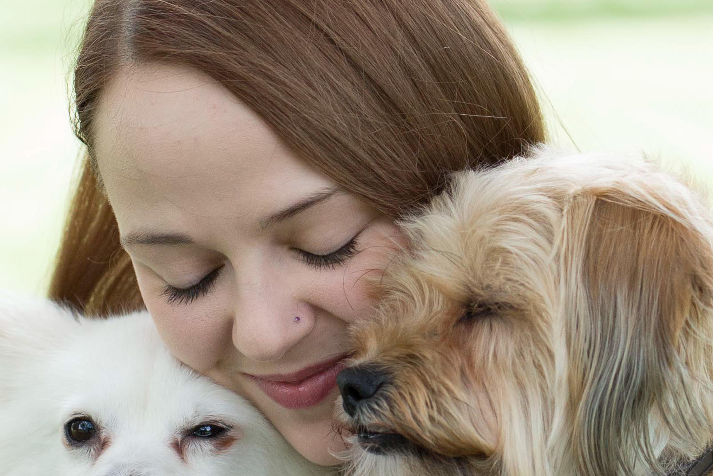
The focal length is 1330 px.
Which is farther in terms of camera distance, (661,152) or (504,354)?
(661,152)

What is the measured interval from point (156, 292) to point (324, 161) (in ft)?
1.40

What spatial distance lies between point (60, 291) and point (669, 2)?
71.1 feet

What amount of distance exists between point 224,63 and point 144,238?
33 cm

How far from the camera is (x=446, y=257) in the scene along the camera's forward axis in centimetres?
215

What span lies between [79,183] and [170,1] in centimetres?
70

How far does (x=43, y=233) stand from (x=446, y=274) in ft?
28.6

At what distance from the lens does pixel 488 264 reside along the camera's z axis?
210 cm

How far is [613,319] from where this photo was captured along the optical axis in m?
2.03

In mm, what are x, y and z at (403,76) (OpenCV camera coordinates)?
(83, -279, 2312)

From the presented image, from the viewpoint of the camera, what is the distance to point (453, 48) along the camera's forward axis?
2.37 m

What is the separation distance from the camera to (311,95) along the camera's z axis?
2.21 m

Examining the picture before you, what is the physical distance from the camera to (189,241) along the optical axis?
226 centimetres

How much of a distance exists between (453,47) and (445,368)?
64 cm

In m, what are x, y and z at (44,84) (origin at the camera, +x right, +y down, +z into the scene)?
(-3.98, -1.96, 17.63)

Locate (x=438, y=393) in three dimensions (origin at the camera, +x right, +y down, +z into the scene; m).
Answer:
(0.12, 0.24, 2.01)

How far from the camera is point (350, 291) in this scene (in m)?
2.26

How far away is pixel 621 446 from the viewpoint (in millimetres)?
2041

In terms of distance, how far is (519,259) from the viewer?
209cm
